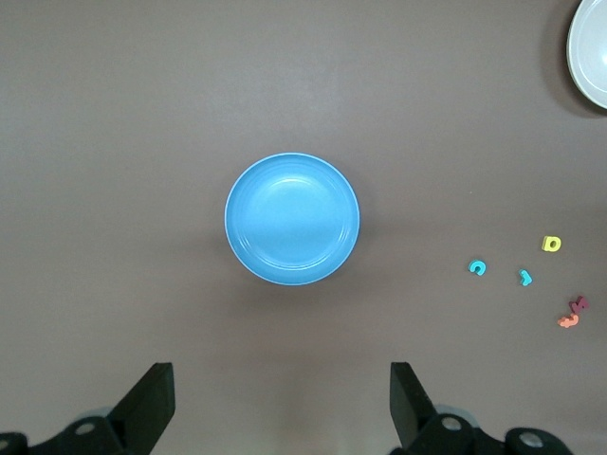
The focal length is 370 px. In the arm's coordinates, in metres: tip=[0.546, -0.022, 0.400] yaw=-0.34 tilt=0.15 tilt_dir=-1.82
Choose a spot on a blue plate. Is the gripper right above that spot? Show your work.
Blue plate: pixel (291, 206)
Where the gripper would land: (295, 210)
Offset right in the picture ≈ -0.006 m
Offset up in the picture ≈ 0.007 m
Picture right, in the arm's axes = (cos(yaw), sin(yaw)) = (cos(-0.34), sin(-0.34)) = (0.943, -0.333)
Picture up, in the arm's axes = (-sin(yaw), cos(yaw)) = (0.333, 0.943)
Move = offset right * picture right + offset up * picture up = -0.006 * (0.943, -0.333) + 0.007 * (0.333, 0.943) = (-0.003, 0.009) m
New position = tip + move = (0.546, -0.022) + (-0.003, 0.009) = (0.543, -0.013) m
Length of the move = sqrt((-0.003)^2 + 0.009^2) = 0.009 m
Lined up (within 0.02 m)? 0.009 < 0.02, so yes
